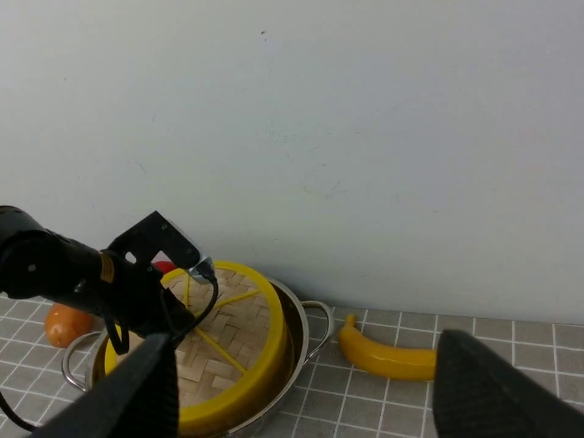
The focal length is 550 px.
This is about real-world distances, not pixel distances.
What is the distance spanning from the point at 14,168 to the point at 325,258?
1.517ft

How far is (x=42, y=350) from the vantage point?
822 mm

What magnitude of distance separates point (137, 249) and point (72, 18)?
278mm

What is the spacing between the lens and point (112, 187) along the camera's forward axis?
76.8 centimetres

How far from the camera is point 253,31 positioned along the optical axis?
1.891 ft

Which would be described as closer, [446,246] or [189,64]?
[189,64]

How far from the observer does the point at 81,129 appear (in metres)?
0.714

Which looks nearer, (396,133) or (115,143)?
(396,133)

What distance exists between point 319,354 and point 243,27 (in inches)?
16.61

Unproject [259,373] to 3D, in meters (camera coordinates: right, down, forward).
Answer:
(-0.037, 0.175, 0.620)

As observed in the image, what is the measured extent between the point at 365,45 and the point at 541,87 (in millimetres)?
175

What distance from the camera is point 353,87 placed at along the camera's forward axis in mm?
590

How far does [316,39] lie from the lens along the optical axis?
56.6cm

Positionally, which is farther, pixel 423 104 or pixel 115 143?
pixel 115 143

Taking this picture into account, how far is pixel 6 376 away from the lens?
792mm

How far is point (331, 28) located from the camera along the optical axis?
21.86 inches

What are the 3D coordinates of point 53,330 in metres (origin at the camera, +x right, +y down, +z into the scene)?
(-0.345, 0.161, 0.797)

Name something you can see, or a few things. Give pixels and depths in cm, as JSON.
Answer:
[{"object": "pot", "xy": [301, 341], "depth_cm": 67.9}]
